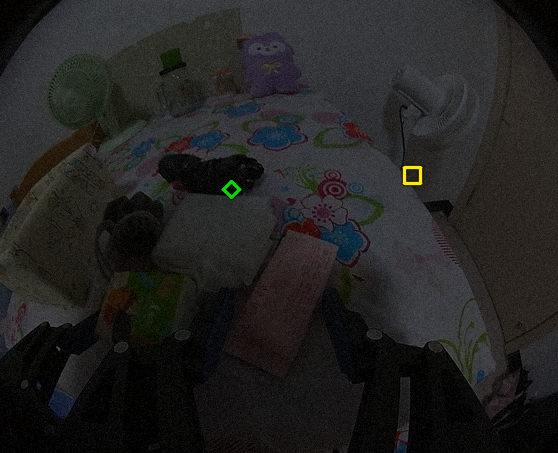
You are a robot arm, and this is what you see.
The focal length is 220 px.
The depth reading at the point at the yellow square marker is 33.1 inches.
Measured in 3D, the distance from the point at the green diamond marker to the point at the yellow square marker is 38.5 inches.
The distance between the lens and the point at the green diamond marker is 7.5 inches.
